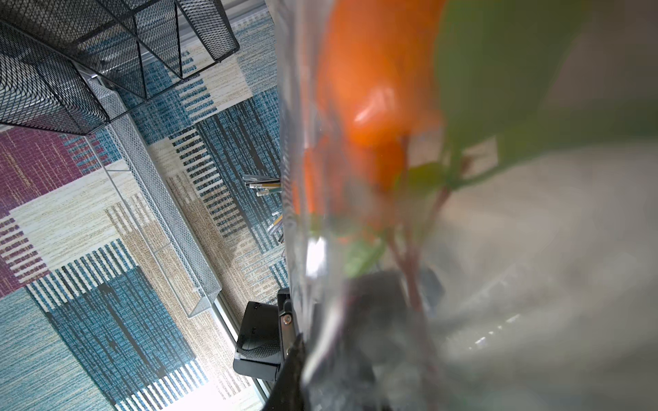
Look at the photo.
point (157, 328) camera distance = 553 mm
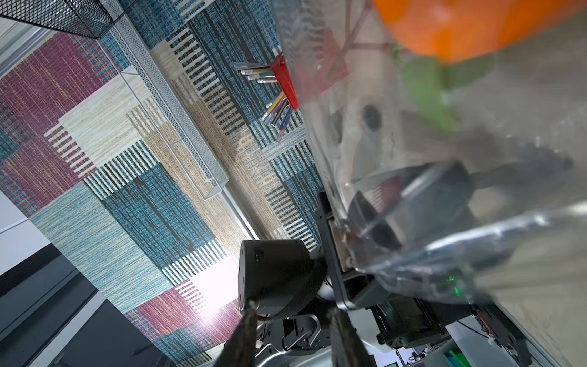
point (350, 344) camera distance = 71 mm
